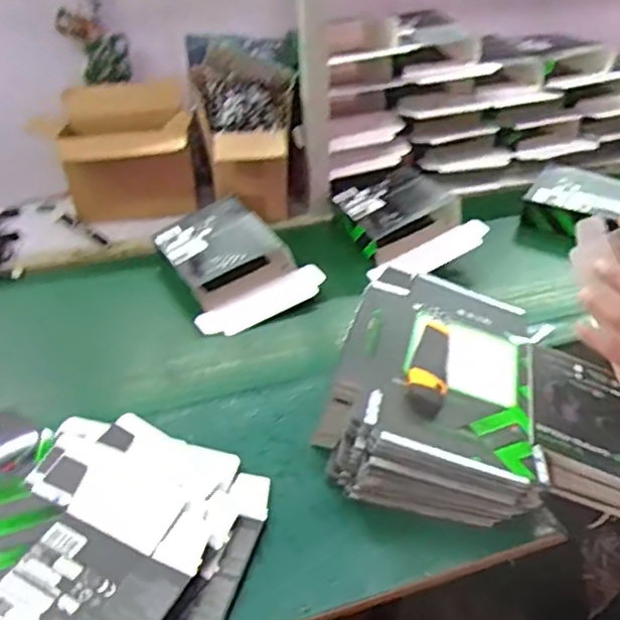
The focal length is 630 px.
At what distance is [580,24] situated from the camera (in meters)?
1.667

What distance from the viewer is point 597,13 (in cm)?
165.4

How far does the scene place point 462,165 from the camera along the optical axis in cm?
130.9

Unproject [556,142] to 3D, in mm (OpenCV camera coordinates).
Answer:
(522, -355, 1343)

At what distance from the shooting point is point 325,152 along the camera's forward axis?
3.865 feet

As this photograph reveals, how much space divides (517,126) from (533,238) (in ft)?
0.998

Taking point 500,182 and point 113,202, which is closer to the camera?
point 113,202

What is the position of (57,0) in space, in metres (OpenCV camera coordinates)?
(-0.390, -0.479, 0.981)

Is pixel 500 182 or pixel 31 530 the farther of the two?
pixel 500 182

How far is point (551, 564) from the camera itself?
1.192m

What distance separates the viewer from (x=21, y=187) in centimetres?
129.0

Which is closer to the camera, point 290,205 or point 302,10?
point 302,10

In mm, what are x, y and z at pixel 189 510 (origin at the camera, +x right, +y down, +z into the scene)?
(-118, 197, 620)

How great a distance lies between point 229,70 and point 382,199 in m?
0.372

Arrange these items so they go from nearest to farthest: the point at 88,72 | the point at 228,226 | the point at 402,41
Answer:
the point at 228,226 → the point at 88,72 → the point at 402,41

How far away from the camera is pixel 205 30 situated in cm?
121.9

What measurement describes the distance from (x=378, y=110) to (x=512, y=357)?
649 millimetres

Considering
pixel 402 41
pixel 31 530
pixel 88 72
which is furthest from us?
pixel 402 41

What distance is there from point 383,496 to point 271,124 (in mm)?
697

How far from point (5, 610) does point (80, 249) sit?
662 mm

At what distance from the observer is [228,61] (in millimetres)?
1150

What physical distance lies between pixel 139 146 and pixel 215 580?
730 millimetres

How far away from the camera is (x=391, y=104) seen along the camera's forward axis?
1219 millimetres
